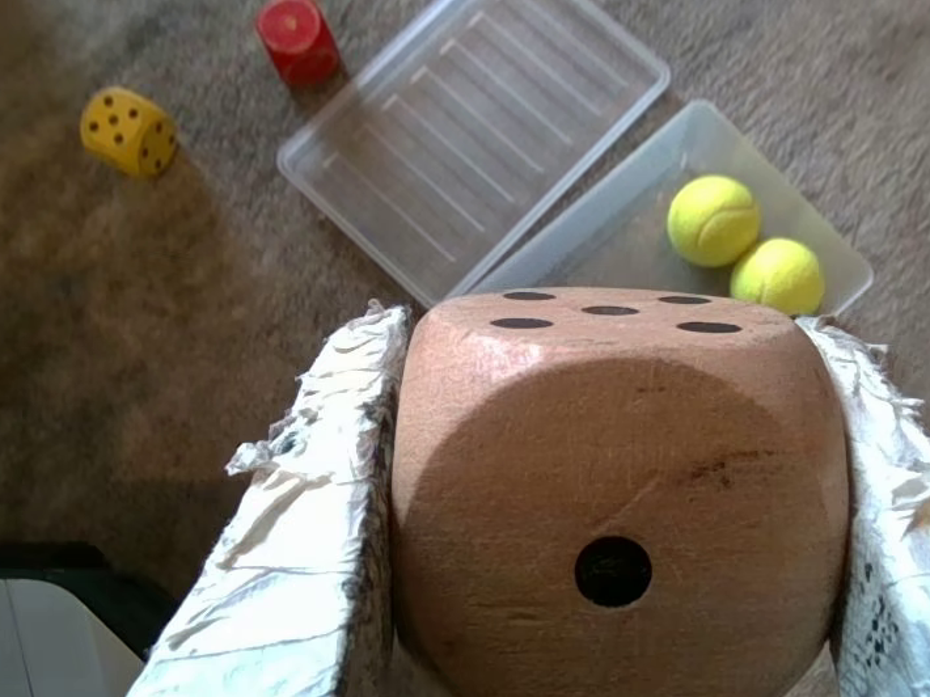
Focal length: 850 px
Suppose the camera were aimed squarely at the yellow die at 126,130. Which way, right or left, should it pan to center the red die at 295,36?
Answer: right
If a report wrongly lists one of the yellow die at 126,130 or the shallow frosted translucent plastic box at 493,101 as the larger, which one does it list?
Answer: the yellow die
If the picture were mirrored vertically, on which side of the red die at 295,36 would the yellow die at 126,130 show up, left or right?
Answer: left
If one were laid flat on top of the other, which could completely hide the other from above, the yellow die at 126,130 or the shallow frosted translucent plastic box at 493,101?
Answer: the shallow frosted translucent plastic box
